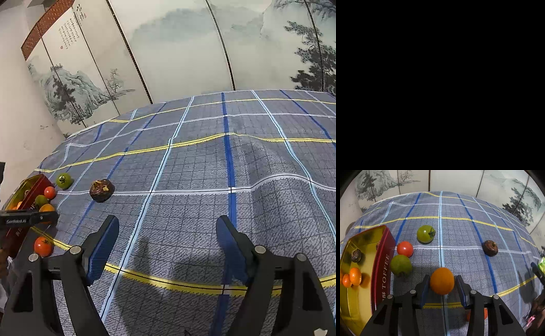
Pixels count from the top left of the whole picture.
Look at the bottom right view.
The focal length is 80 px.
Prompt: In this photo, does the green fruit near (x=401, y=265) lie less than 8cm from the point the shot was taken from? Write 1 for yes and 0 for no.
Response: 0

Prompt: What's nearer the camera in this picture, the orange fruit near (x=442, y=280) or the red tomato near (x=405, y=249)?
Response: the orange fruit

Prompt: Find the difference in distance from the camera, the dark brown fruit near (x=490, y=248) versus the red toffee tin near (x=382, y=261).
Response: 5.0cm

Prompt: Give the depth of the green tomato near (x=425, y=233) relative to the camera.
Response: 13.7cm

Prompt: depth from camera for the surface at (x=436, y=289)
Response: 9.5cm

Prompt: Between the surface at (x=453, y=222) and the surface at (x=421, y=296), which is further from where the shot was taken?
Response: the surface at (x=453, y=222)

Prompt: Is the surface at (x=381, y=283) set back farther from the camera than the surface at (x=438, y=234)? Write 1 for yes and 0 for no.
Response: 0

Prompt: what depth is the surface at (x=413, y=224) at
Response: 18.8cm

